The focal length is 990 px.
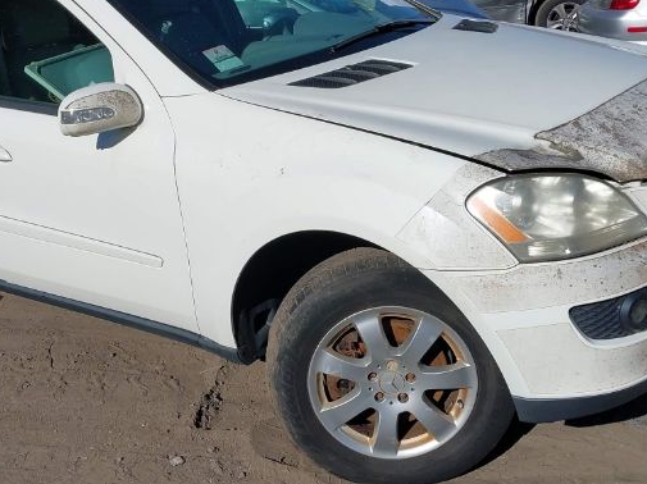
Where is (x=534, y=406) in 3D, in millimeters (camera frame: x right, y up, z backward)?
(618, -482, -2993)

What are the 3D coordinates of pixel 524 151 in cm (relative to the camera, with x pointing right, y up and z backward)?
(58, 26, -291)

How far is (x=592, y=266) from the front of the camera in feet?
9.34

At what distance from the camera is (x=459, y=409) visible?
3.18 metres

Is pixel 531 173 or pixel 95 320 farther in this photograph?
pixel 95 320

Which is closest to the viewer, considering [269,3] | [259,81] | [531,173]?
[531,173]

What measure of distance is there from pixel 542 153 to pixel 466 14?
257cm

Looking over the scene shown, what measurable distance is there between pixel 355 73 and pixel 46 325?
7.31 ft

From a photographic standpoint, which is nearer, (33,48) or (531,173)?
(531,173)

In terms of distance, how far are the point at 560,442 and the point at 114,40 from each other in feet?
7.05

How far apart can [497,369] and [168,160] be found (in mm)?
1295

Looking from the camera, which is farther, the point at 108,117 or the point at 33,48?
the point at 33,48

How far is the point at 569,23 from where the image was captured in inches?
448

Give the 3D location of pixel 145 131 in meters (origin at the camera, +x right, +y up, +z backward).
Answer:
(-0.63, 0.39, -3.44)

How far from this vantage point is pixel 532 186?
9.46 ft

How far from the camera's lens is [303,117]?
3.18 m

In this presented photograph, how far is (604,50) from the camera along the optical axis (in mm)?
3921

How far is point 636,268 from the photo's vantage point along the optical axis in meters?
2.88

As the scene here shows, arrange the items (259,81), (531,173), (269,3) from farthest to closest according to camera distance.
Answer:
(269,3) → (259,81) → (531,173)

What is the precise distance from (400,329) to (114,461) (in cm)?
123

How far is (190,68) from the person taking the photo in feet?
11.4

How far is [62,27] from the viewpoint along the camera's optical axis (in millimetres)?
3854

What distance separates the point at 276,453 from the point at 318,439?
0.37 meters
